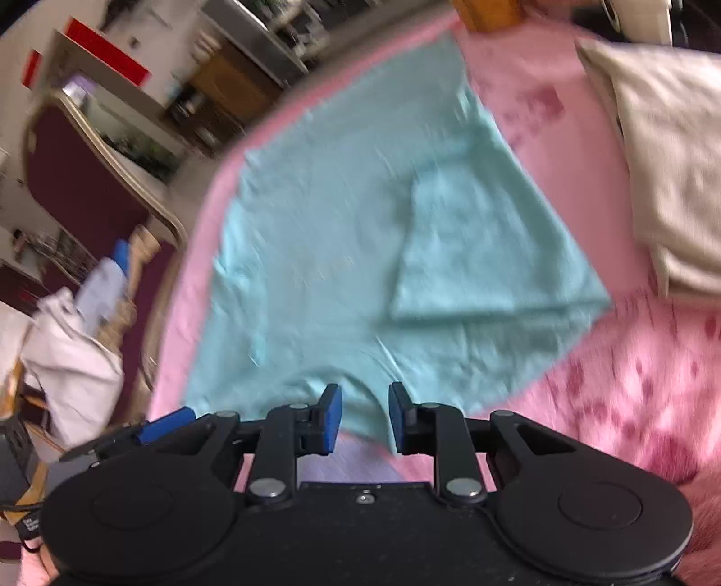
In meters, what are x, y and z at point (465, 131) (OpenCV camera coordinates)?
(0.078, -0.146, 0.235)

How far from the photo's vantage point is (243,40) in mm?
1514

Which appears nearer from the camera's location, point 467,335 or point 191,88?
point 467,335

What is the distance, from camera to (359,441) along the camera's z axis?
19.9 cm

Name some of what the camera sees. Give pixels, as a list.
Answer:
- folded beige garment [667, 158]

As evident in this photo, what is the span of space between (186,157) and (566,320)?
12.463 feet

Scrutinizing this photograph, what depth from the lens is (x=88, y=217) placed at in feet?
1.834

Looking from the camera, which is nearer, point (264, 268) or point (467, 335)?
point (467, 335)

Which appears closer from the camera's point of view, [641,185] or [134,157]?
[641,185]

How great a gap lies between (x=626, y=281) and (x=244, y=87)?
7.706ft

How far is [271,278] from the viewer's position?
0.320 m

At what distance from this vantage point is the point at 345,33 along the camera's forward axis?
5.282 feet

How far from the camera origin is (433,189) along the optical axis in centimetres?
24.4

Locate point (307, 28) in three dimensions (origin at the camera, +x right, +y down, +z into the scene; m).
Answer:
(-0.391, -1.833, 1.559)

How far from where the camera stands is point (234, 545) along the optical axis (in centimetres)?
4.0

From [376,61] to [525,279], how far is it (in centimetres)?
45.3

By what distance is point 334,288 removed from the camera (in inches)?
10.56

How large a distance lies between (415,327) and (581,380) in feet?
0.348
